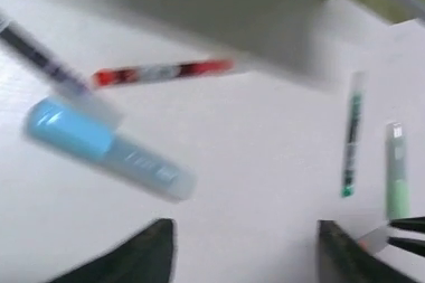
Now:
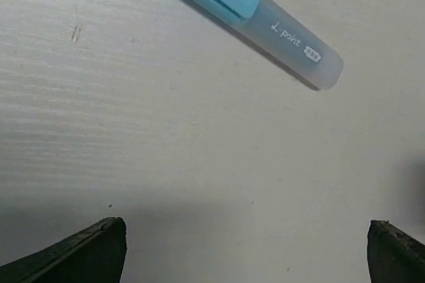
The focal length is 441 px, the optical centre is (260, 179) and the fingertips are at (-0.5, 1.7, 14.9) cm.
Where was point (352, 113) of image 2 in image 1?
[213, 216]
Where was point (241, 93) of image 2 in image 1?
[109, 213]
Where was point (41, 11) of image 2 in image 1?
out of view
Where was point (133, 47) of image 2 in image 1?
[5, 187]
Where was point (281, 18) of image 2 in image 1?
[135, 149]
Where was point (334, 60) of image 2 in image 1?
[188, 176]
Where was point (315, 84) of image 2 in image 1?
[176, 195]
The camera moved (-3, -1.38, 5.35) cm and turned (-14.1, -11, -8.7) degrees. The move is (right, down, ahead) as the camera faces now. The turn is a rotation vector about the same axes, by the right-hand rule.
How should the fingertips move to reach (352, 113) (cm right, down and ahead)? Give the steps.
Match in image 1: (213, 216)
Lens distortion: small
With the camera's turn undone = (213, 216) rotated by (14.1, 11, 8.7) degrees = (301, 106)
Parallax in x = 301 - 352 = -51 px
Pixels from centre = 301 - 260 = 41 px
Depth = (focal length * move right - pixels from centre * move ahead) / parallax = (441 * (-3) - 41 * 5.35) / (-51) = (-1323 - 219.35) / (-51) = -1542.35 / (-51) = 30.2 cm
Right of the camera = (x - centre x) * depth / focal length = (352 - 260) * 30.2 / 441 = 6.3 cm
Down from the camera = (y - centre y) * depth / focal length = (113 - 179) * 30.2 / 441 = -4.5 cm
Offset = (right, down, depth) - fingertips = (6.3, -4.5, 30.2) - (-0.5, 1.7, 14.9) = (6.8, -6.2, 15.3) cm
Is that point where the fingertips would close? no
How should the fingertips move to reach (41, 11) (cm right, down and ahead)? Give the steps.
Match in image 1: out of view, so can't triangulate
Estimated depth ~ 18.4 cm
Right of the camera = (x - centre x) * depth / focal length = (41 - 260) * 18.4 / 441 = -9.1 cm
Down from the camera = (y - centre y) * depth / focal length = (11 - 179) * 18.4 / 441 = -7.0 cm
Offset = (right, down, depth) - fingertips = (-9.1, -7.0, 18.4) - (-0.5, 1.7, 14.9) = (-8.6, -8.7, 3.5) cm
Is that point where the fingertips would close? no
